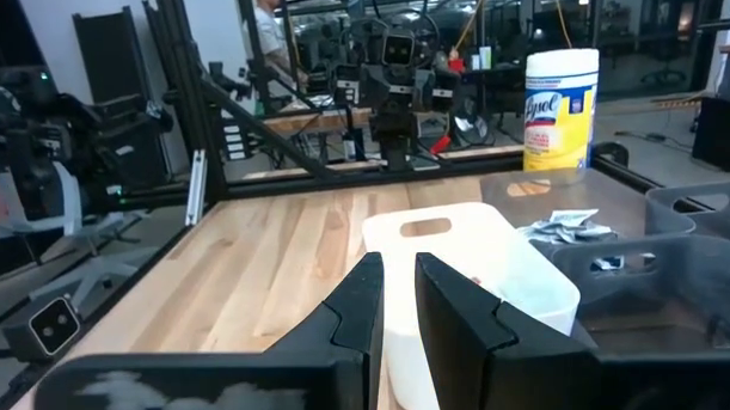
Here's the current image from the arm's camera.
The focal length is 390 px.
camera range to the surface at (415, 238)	42.0 centimetres
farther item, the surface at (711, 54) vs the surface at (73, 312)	The surface at (711, 54)
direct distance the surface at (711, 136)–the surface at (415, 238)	371.0 centimetres
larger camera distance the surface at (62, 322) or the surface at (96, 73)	The surface at (96, 73)
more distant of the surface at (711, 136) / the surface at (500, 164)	The surface at (711, 136)
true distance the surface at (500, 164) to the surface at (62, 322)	70.2 centimetres
